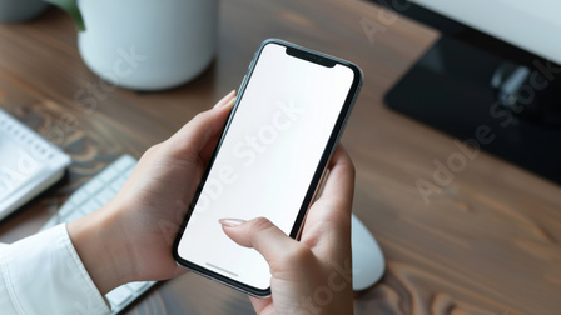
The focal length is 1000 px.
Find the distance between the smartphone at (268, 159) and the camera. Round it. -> 56 centimeters
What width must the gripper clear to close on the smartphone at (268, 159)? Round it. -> 6 centimeters
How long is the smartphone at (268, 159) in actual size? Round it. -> 14 centimeters
